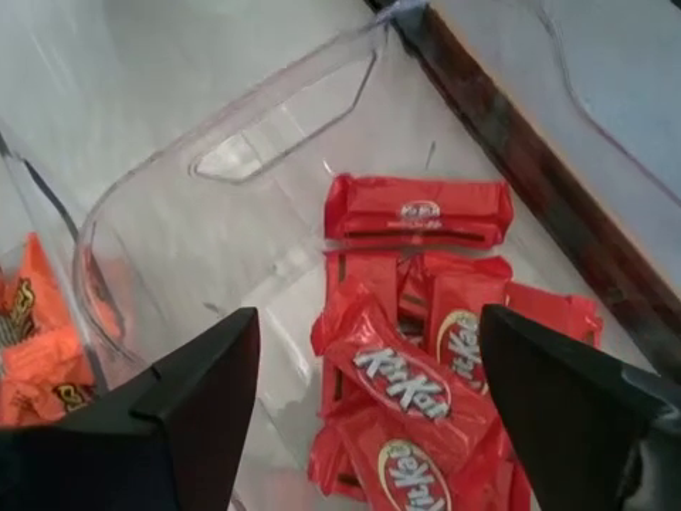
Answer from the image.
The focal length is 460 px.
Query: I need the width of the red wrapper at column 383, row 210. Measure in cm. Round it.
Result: Something like 3 cm.
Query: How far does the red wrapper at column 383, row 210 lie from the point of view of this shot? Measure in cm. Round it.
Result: It's about 21 cm away.
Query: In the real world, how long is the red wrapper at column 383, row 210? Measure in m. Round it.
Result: 0.08 m.
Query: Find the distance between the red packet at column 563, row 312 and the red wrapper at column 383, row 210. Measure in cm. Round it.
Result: Roughly 9 cm in a straight line.
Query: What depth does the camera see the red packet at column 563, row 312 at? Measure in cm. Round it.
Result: Depth: 19 cm.
